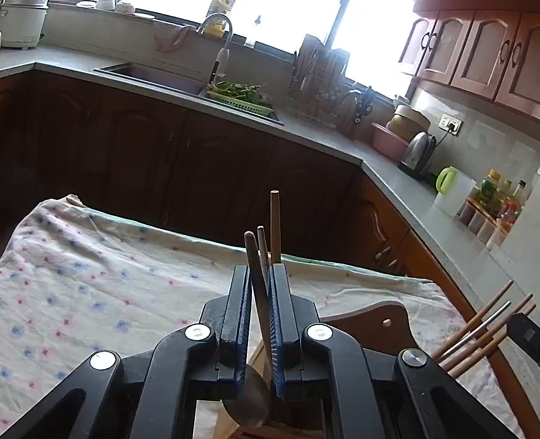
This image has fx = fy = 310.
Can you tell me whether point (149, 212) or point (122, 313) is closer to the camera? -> point (122, 313)
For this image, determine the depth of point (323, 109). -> around 147 cm
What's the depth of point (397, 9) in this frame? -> around 152 cm
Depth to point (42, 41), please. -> around 121 cm
